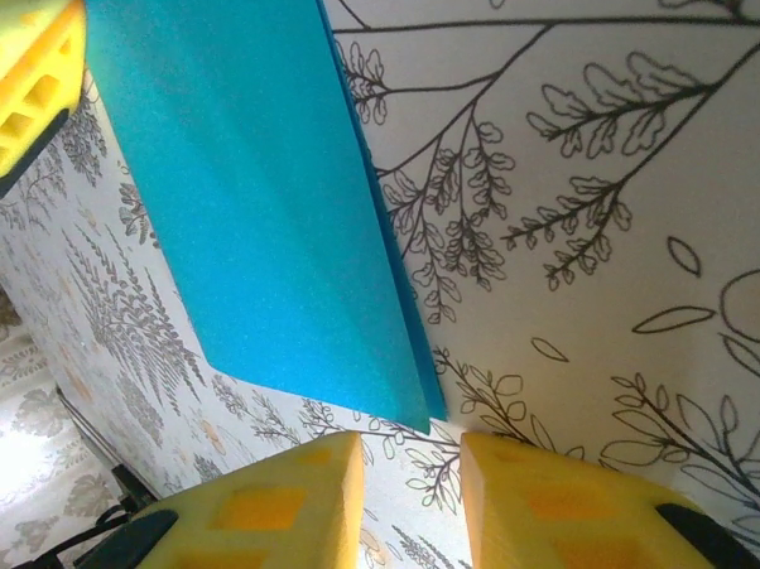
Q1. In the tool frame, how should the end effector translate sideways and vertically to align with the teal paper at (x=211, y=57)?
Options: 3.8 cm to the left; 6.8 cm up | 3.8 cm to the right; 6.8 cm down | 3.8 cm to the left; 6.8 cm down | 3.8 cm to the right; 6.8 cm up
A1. 3.8 cm to the left; 6.8 cm up

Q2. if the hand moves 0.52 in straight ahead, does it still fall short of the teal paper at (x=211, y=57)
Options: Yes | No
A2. Yes

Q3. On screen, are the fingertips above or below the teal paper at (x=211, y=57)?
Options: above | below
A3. below

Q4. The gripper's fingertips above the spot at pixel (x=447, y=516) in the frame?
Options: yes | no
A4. yes

